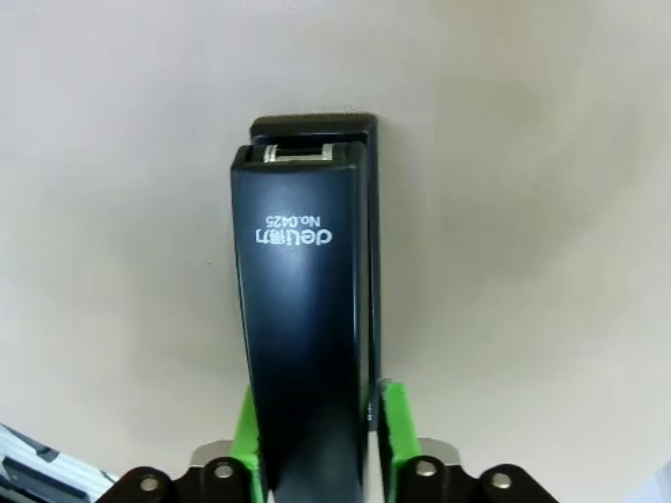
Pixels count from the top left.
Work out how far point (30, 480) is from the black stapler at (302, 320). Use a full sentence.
The 3D distance between point (30, 480) and the black stapler at (302, 320) comes to 0.710 meters.
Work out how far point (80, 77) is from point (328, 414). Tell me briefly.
The 3D distance between point (80, 77) and point (328, 414) comes to 0.117 meters.
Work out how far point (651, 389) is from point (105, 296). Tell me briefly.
The 3D distance between point (651, 389) and point (105, 296) comes to 0.216 meters.
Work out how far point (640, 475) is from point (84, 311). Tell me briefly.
The 3D distance between point (640, 475) and point (84, 311) comes to 0.269 meters.
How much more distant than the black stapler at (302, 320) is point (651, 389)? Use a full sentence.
Along the optical axis, point (651, 389) lies beyond the black stapler at (302, 320) by 0.057 meters.
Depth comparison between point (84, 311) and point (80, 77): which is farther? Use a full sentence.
Comparing point (80, 77) and point (84, 311), the more distant object is point (84, 311).
